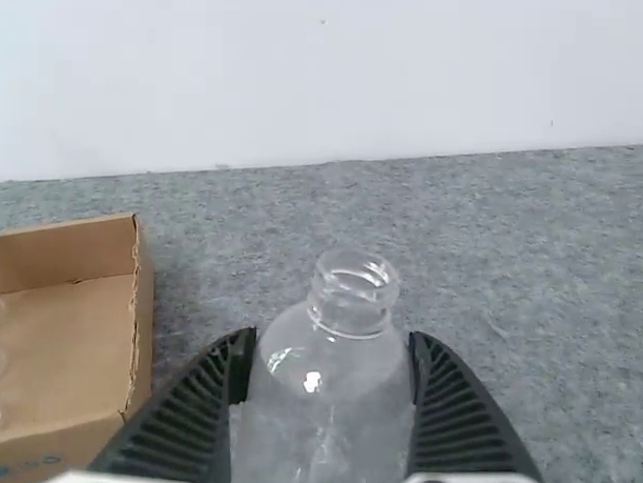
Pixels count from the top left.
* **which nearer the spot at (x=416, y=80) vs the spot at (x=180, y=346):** spot at (x=180, y=346)
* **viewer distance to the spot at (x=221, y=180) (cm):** 46.4
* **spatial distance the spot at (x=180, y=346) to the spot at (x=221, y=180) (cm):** 19.5
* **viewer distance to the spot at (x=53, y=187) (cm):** 45.6
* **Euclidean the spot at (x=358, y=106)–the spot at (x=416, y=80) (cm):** 5.8
